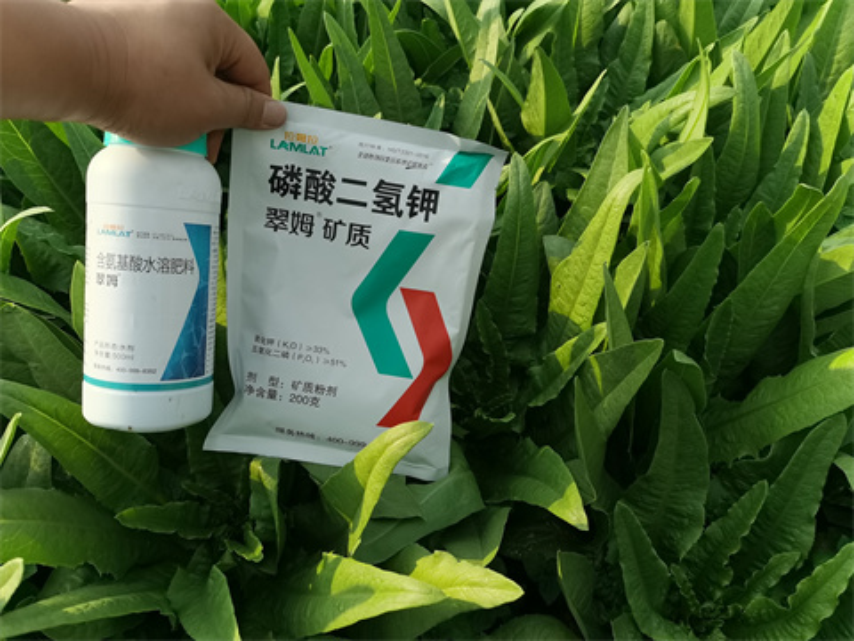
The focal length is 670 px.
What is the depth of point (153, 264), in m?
0.345
